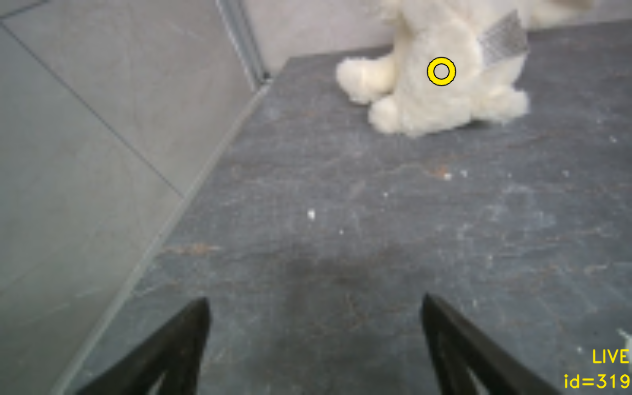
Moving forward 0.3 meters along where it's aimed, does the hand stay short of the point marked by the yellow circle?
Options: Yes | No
No
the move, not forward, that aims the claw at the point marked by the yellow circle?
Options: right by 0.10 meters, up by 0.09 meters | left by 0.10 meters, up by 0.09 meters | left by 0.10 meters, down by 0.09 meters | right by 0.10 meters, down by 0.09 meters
right by 0.10 meters, up by 0.09 meters
